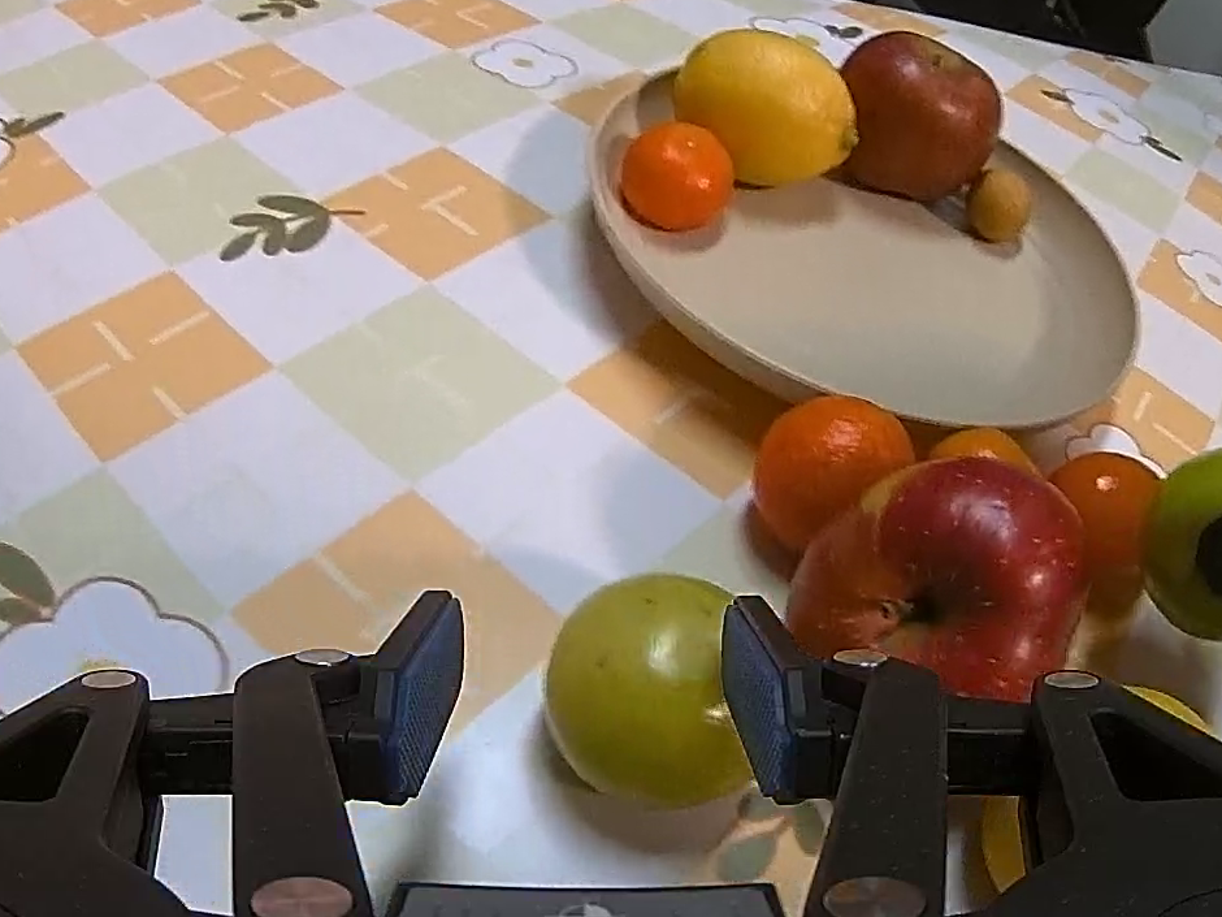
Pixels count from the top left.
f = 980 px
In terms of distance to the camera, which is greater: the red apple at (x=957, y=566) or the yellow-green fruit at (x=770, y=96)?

the yellow-green fruit

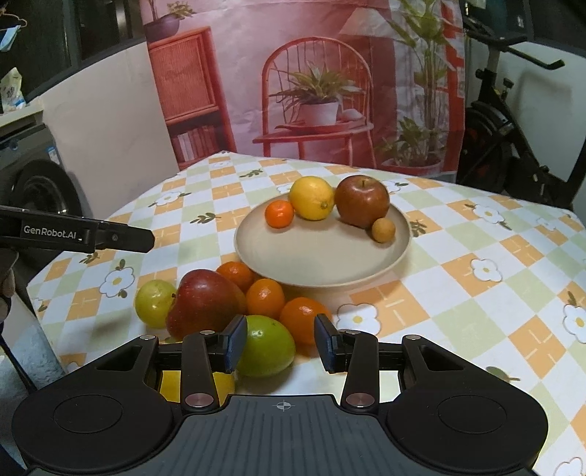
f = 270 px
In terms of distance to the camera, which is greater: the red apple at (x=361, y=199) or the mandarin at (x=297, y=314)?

the red apple

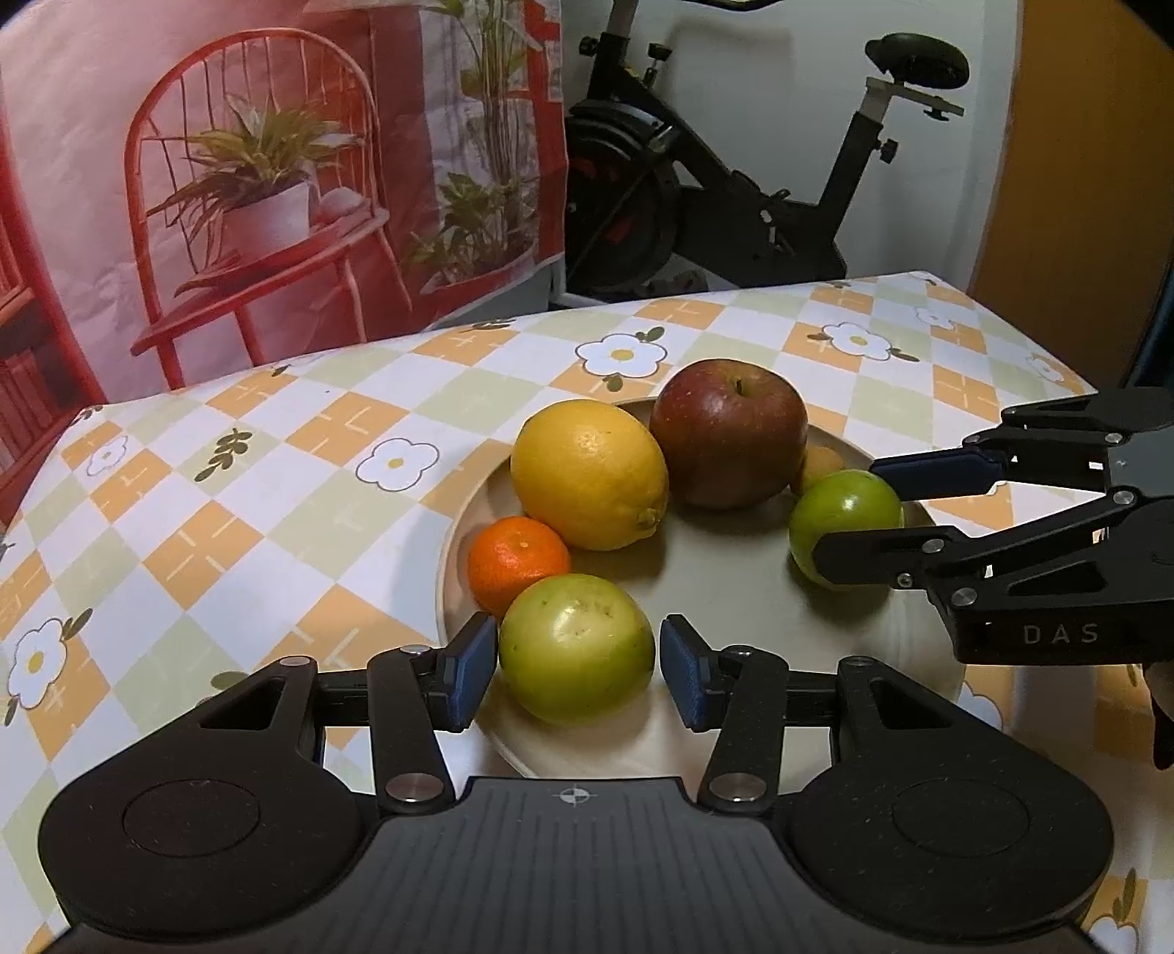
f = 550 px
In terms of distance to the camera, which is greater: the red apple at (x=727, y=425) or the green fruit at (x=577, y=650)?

the red apple

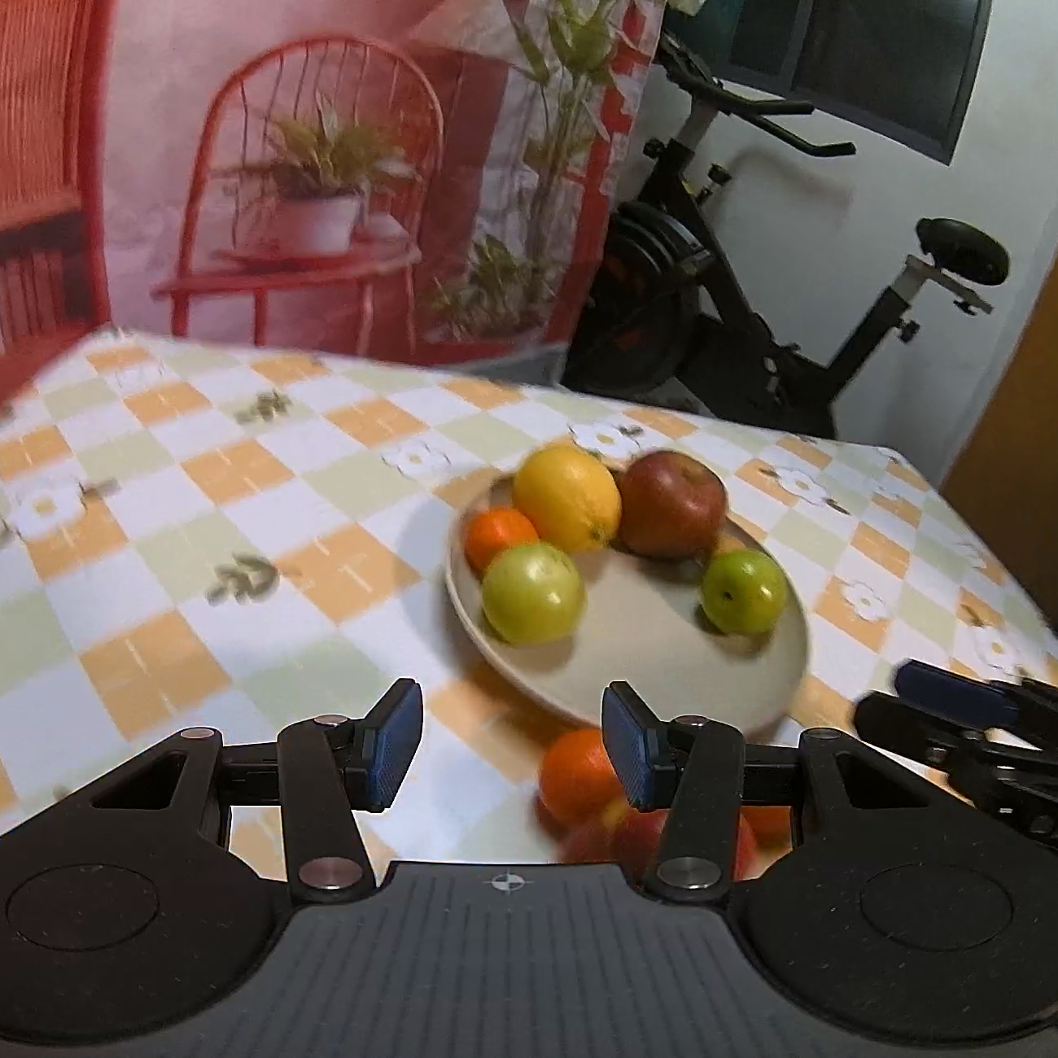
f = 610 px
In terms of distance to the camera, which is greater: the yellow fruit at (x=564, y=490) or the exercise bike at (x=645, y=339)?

the exercise bike

